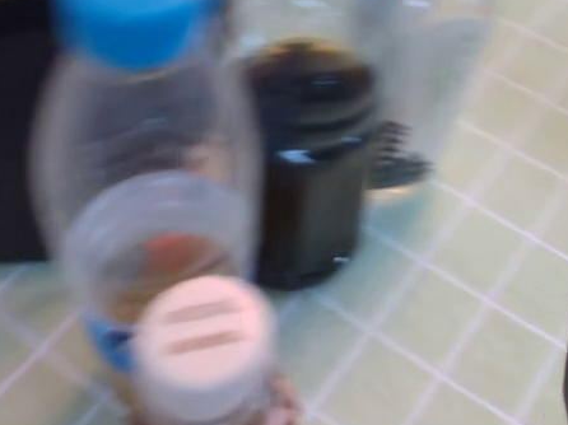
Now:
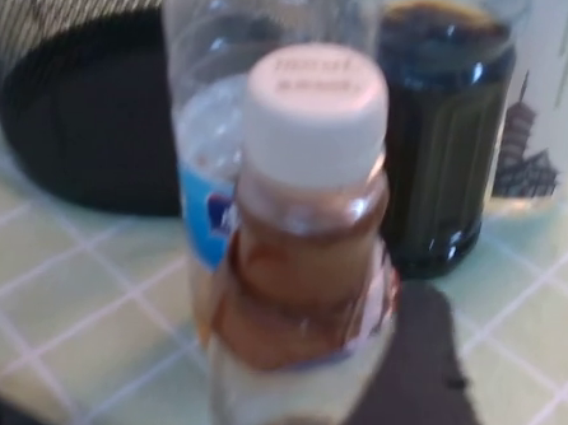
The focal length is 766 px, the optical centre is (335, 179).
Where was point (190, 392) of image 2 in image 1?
out of view
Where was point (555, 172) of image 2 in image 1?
[428, 163]
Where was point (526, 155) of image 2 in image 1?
[400, 157]
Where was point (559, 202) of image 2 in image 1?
[432, 180]
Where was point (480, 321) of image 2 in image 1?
[367, 317]
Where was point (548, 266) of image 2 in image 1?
[425, 254]
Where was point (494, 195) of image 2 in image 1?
[373, 188]
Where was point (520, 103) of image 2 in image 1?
[390, 121]
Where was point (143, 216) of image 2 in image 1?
[35, 257]
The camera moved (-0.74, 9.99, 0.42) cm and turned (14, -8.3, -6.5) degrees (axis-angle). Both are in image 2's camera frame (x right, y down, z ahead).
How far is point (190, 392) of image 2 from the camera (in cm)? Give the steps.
Match in image 1: out of view, so can't triangulate
Depth ≈ 30.3 cm
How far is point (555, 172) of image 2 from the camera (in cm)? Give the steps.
Match in image 1: (428, 163)
Lens distortion: small
With the camera's turn undone = (428, 163) rotated by (-14, 8.3, 6.5) degrees = (538, 373)
Disparity in y = 373 - 172 = 201 px
Pixels from centre = 373 - 179 = 194 px
Depth = (focal length · move down - pixels from centre · move ahead) / disparity = (766 · 9.99 - 194 · 0.42) / 201 = (7652.34 - 81.48) / 201 = 7570.86 / 201 = 37.7 cm
